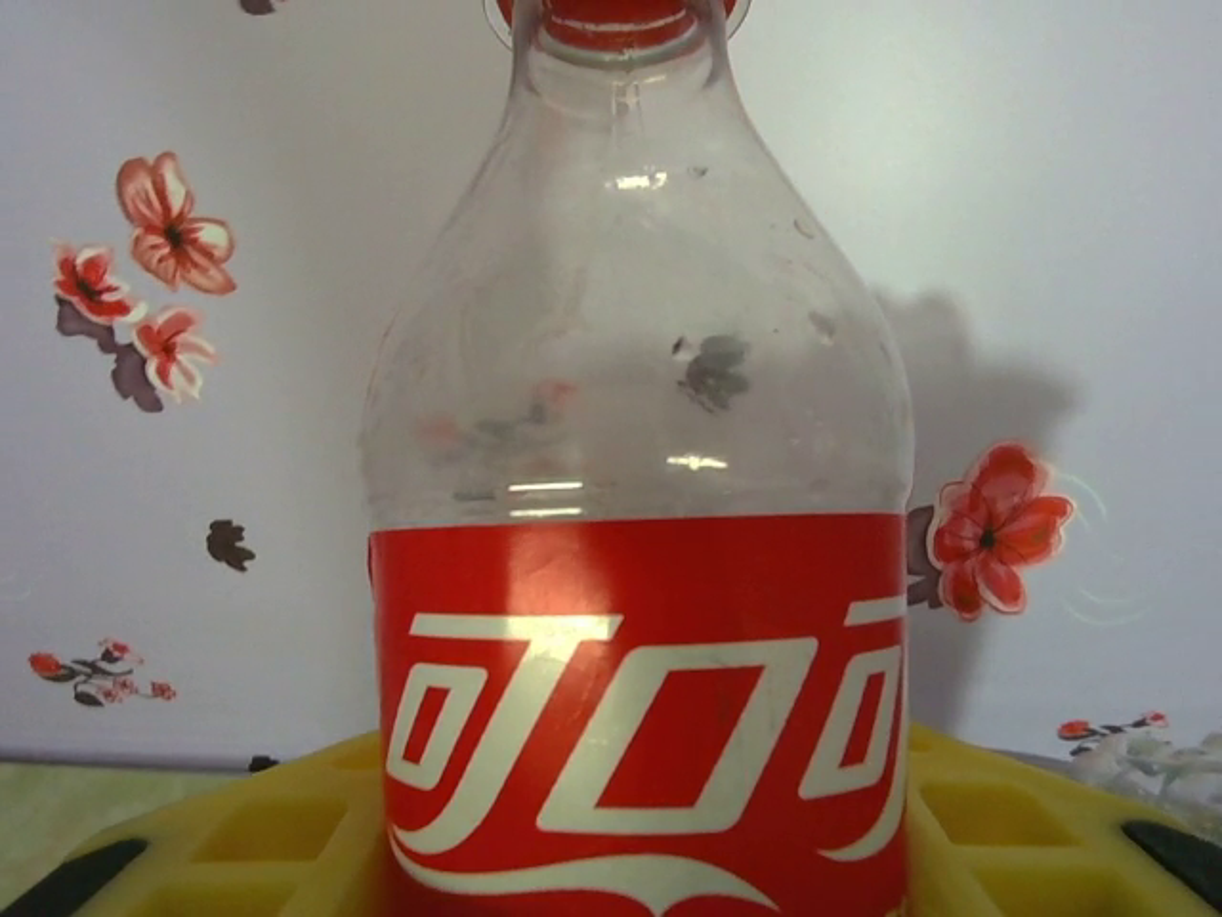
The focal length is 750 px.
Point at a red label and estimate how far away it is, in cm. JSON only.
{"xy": [646, 717], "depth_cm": 6.0}
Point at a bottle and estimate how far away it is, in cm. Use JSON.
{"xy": [638, 434], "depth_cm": 7.2}
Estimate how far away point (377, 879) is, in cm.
6.8
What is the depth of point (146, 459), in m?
0.446
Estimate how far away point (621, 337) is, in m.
0.077
